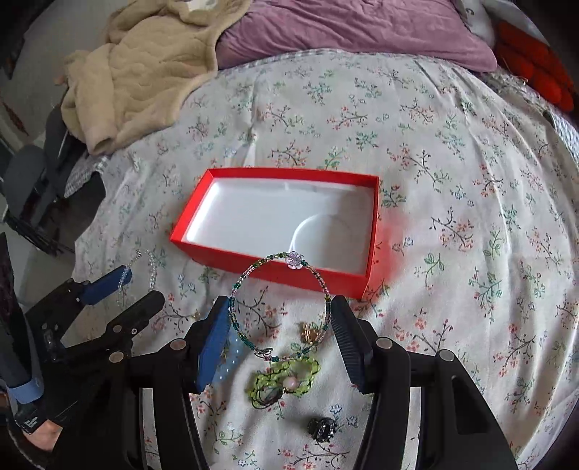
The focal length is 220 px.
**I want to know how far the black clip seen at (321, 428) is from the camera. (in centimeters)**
13.6

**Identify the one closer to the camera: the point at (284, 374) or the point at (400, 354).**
point at (400, 354)

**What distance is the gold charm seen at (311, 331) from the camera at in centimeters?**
18.7

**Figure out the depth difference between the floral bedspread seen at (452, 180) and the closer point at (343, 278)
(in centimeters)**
5.4

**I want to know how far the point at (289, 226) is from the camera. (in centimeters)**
20.0

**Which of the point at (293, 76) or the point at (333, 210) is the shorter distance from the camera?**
point at (333, 210)

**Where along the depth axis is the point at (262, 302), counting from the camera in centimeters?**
20.4

